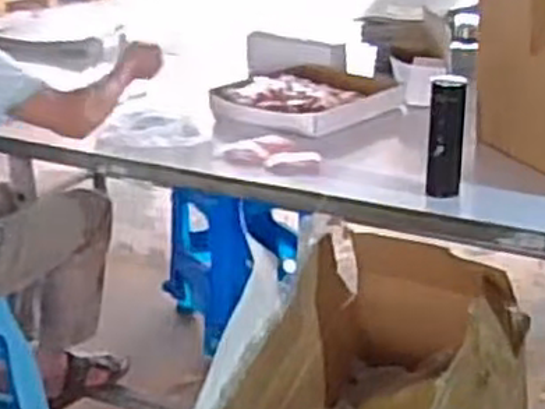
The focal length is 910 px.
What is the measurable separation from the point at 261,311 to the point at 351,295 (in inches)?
11.89

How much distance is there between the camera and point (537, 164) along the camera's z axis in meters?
1.820

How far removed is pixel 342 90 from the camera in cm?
234.9

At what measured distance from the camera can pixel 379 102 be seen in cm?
232.1

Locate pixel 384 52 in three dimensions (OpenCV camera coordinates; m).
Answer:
(0.314, -0.427, 2.529)

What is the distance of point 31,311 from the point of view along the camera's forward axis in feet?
7.178

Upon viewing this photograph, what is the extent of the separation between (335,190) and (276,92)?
1.662 ft

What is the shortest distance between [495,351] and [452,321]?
21.9cm

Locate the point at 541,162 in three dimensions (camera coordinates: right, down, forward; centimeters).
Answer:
(55.4, -8.7, 180.8)

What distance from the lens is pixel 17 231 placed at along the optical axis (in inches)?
84.38

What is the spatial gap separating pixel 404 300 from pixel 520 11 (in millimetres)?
630

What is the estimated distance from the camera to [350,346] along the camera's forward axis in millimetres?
1892

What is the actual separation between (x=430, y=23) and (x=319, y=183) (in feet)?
2.547

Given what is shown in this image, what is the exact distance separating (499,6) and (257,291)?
30.22 inches

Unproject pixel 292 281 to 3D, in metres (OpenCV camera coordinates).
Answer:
(0.041, 0.142, 1.709)

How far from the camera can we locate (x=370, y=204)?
1775mm

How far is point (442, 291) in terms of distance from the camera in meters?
1.761

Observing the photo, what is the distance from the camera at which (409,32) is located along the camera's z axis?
2404 millimetres
